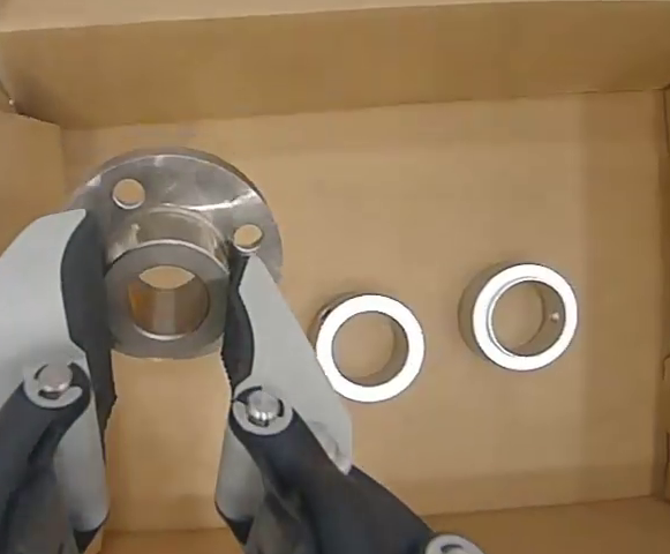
Checking: how far is the metal flanged bushing at (180, 231) from my camera right now? (in cm)
11.8 cm
camera to point (487, 472) distance pls
(in cm)
30.4 cm
What's the range from the camera to point (360, 433)? (in cm)
28.5 cm
